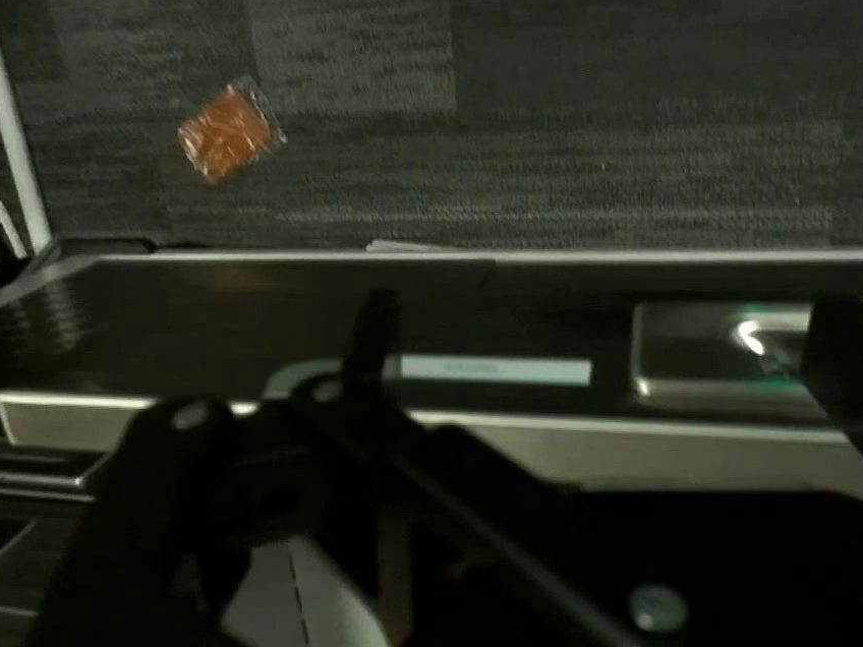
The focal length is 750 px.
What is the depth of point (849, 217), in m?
1.086
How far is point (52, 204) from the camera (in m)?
1.349
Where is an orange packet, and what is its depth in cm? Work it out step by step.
Location: (225, 132)
Endpoints: (209, 100), (248, 164)
Apparent size = sqrt((248 - 209)^2 + (164 - 100)^2) = 75 px
Real size: about 11.7 cm
Distance from the camera = focal length * real size / apparent size = 750 * 11.7 / 75 = 117.0 cm
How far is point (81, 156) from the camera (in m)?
1.302
